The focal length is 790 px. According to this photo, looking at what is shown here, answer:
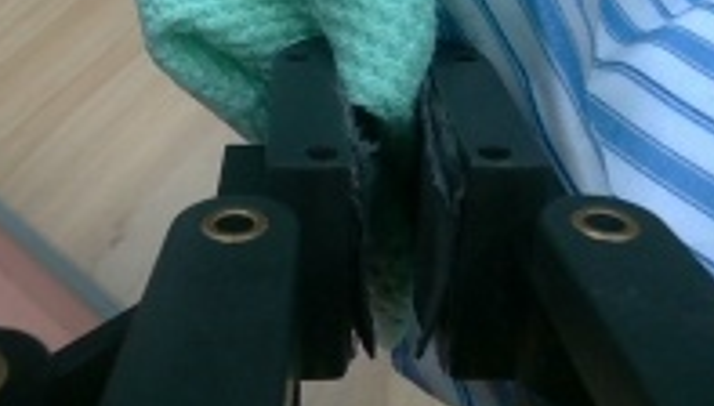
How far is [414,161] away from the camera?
0.317 feet

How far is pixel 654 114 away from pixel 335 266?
0.163 ft

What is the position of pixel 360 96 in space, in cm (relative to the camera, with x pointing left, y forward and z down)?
(0.0, 9.5, -1.3)

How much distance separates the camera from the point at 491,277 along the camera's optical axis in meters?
0.082

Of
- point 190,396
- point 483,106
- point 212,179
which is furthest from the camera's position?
point 212,179

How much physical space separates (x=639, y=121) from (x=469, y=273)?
3.8 centimetres

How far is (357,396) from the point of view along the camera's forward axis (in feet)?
0.864

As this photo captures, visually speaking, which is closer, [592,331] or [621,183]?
[592,331]

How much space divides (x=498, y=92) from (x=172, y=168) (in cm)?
23.3

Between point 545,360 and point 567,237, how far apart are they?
0.014 meters

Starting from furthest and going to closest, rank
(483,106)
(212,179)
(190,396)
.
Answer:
(212,179), (483,106), (190,396)

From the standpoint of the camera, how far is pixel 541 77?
9.9 cm

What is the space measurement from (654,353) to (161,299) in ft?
0.124

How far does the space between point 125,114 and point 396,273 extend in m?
0.243

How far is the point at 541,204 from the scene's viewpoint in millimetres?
79

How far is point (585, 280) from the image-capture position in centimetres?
6.7

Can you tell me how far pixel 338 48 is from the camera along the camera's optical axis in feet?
0.320

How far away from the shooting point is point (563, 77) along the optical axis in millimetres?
98

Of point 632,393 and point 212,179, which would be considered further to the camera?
point 212,179

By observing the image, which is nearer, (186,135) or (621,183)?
(621,183)

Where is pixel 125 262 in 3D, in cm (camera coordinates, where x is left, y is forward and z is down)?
(8.5, 28.8, 2.2)

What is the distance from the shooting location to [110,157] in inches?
12.18

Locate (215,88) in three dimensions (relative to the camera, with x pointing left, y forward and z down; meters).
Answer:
(0.020, 0.109, -0.016)
